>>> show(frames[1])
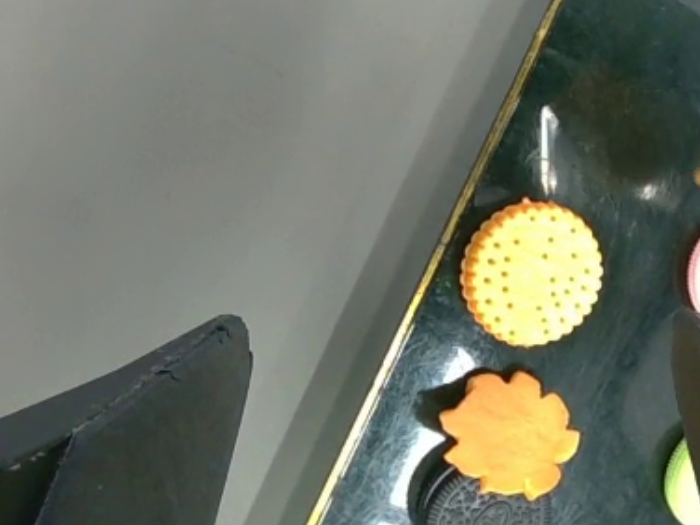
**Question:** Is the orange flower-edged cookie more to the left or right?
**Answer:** Right.

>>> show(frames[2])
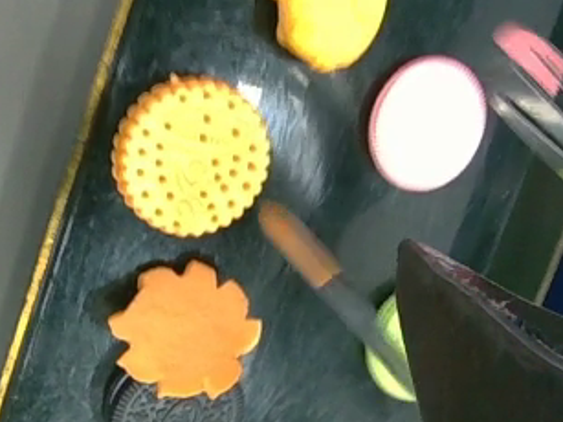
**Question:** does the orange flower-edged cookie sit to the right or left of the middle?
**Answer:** Left.

